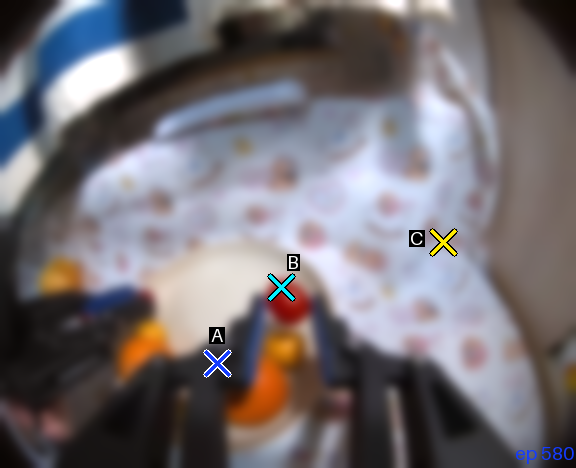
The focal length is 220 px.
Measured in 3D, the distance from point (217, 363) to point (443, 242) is 26.2 centimeters.
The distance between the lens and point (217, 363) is 6.7 centimeters.
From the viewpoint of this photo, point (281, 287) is 12.1 centimeters away.
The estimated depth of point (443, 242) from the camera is 21.8 centimeters.
